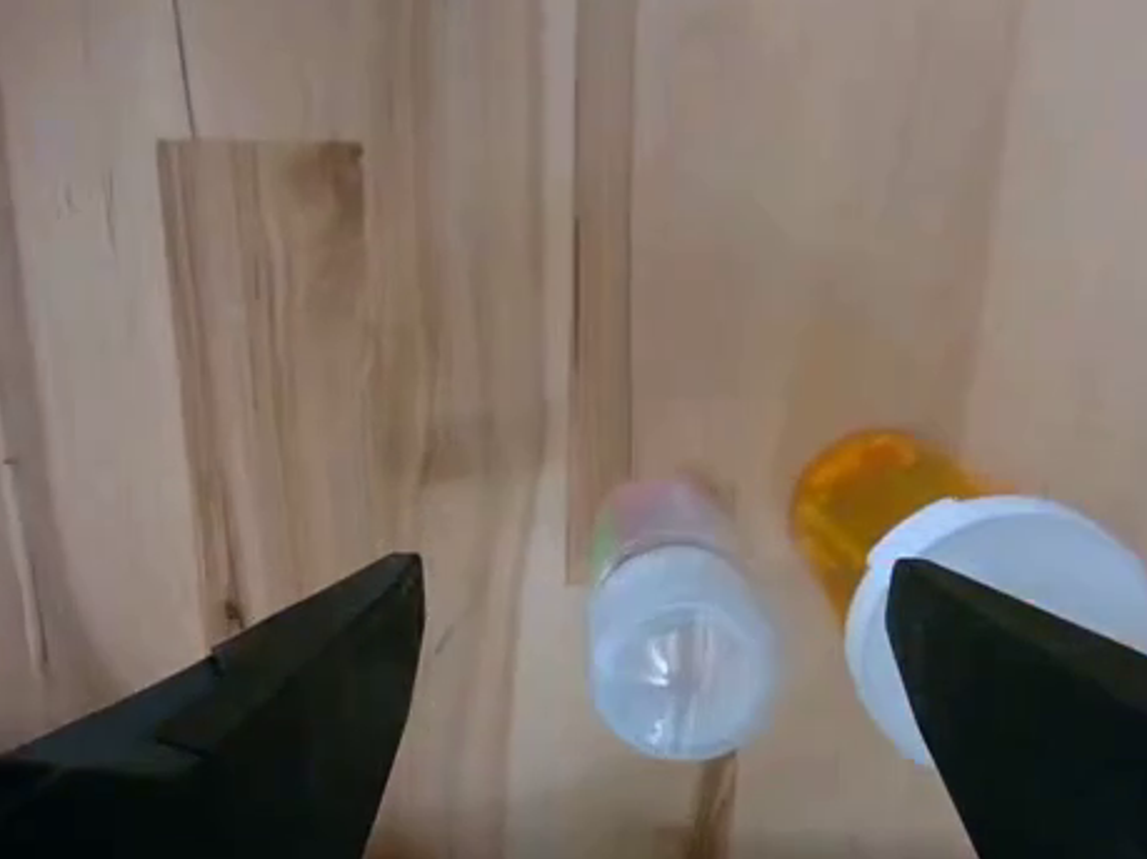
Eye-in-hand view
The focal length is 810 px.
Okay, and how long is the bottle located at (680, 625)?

roughly 6.2 cm

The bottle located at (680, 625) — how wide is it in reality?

roughly 4.1 cm

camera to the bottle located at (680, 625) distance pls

roughly 17.3 cm

